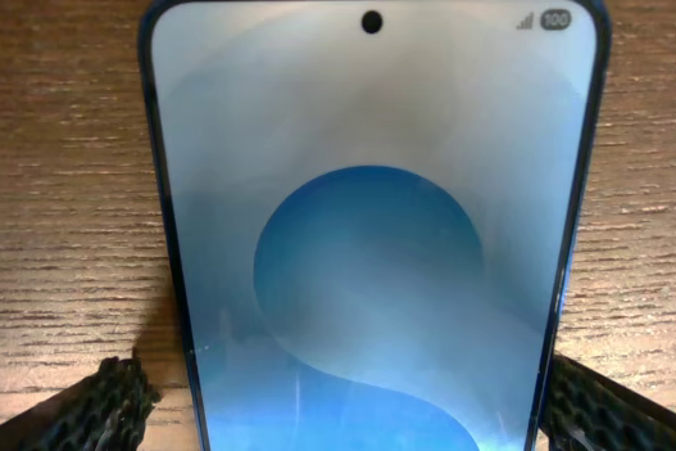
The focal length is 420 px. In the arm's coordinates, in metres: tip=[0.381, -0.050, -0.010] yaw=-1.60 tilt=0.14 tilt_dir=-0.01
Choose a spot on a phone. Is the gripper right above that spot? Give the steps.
Phone: pixel (373, 126)
Going straight down, the gripper lands at: (343, 380)
Error right in the image ≈ 0.005 m
Error up in the image ≈ 0.056 m
Image right, in the arm's axes = (cos(yaw), sin(yaw)) = (cos(-1.60), sin(-1.60)) = (-0.029, -1.000)
Image up, in the arm's axes = (-sin(yaw), cos(yaw)) = (1.000, -0.029)
Move = error right × image right + error up × image up = 0.005 × (-0.029, -1.000) + 0.056 × (1.000, -0.029) = (0.056, -0.007) m
New position = tip + move = (0.381, -0.050) + (0.056, -0.007) = (0.437, -0.057) m
Distance to move = √(0.056² + (-0.007)²) = 0.056 m
Lined up (within 0.02 m)? 0.056 ≥ 0.02, so no
